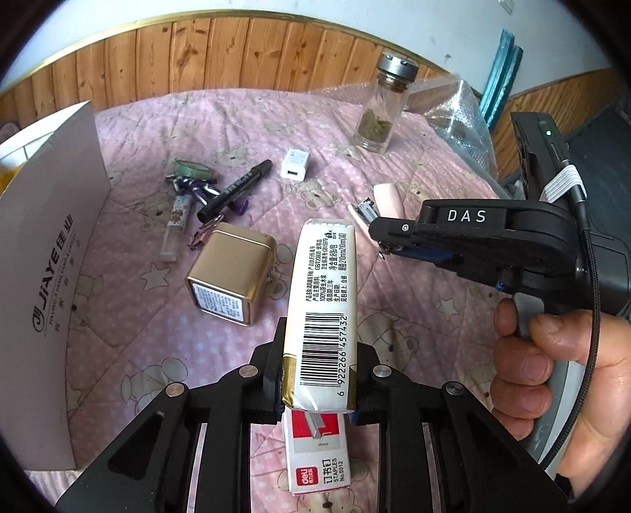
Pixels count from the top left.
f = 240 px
Prompt: Between the tissue pack and the pink quilt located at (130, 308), which is nearer the lens?
Response: the tissue pack

Prompt: narrower than 2 inches, the tissue pack?
Response: yep

Prompt: Distance of the gold tin from the lens? Give it in inches.
Response: 5.6 inches

Prompt: If you measured straight from the gold tin located at (231, 272) to the pink quilt with a ruler, what would you get? Give it in inches.
Response: 3.8 inches

